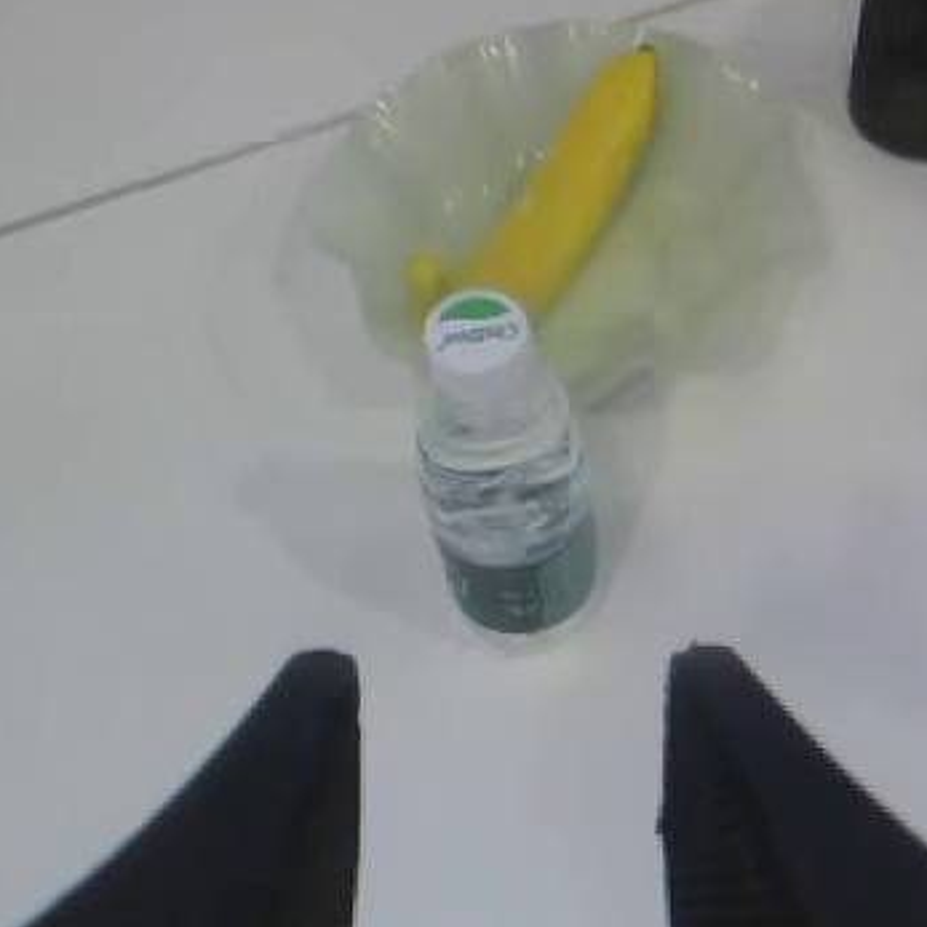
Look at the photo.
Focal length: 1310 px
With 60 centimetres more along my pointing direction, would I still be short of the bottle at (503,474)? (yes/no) No.
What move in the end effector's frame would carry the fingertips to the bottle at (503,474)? Right: 0.2 centimetres, down: 9.7 centimetres, forward: 27.2 centimetres.
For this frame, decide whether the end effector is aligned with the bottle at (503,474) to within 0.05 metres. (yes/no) No.
